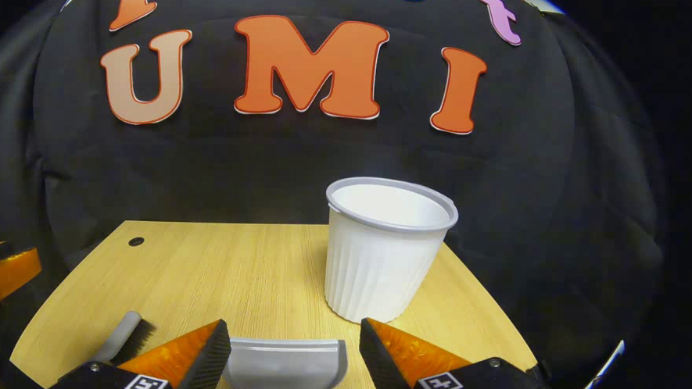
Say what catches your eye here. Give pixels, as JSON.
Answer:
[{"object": "white ribbed bin", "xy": [385, 248]}, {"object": "desktop", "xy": [227, 269]}, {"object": "grey dustpan", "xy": [285, 374]}, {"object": "broom", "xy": [127, 337]}]

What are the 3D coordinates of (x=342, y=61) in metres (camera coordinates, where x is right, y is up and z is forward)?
(0.011, 0.284, 0.426)

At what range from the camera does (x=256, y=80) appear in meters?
0.42

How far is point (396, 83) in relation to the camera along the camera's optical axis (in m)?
0.46

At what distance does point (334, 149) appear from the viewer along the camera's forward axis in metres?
0.51

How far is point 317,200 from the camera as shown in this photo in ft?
1.84

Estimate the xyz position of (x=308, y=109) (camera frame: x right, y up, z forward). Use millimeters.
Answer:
(-62, 185, 465)

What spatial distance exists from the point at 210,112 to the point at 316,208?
1.061ft

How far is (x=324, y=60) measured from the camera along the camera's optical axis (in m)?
0.42

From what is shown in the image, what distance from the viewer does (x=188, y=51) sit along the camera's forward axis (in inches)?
13.91

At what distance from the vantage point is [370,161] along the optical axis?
0.53 metres

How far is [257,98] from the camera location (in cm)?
43.6

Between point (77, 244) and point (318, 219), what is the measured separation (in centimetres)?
71.4
